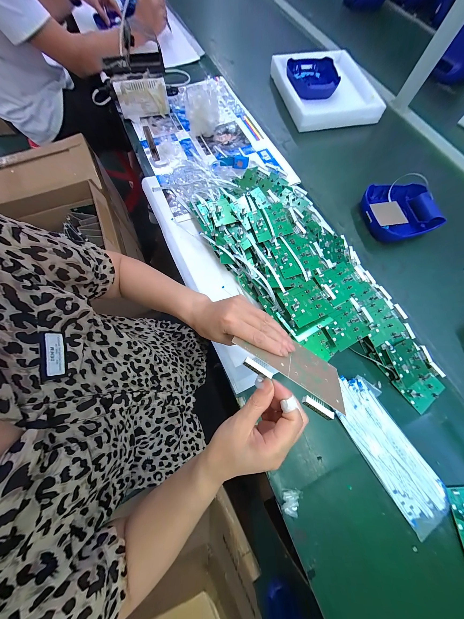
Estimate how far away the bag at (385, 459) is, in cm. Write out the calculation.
Endpoints: (340, 378), (439, 524)
Actual size ≈ 31.5 cm
Apparent size = sqrt((439 - 340)^2 + (524 - 378)^2) = 176 px
Focal length ≈ 200 px
Depth = focal length * actual size / apparent size = 200 * 31.5 / 176 = 35.8 cm
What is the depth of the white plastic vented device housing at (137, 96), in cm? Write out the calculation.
Endpoints: (117, 99), (168, 99)
Actual size ≈ 15.6 cm
Apparent size = 168 - 117 = 51 px
Depth = focal length * actual size / apparent size = 200 * 15.6 / 51 = 61.2 cm
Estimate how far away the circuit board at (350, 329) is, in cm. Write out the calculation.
Endpoints: (327, 337), (363, 314)
Actual size ≈ 8.5 cm
Apparent size = sqrt((363 - 327)^2 + (337 - 314)^2) = 43 px
Depth = focal length * actual size / apparent size = 200 * 8.5 / 43 = 39.5 cm
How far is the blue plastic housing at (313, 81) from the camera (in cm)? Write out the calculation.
Endpoints: (288, 78), (340, 78)
Actual size ≈ 18.5 cm
Apparent size = 340 - 288 = 52 px
Depth = focal length * actual size / apparent size = 200 * 18.5 / 52 = 71.2 cm
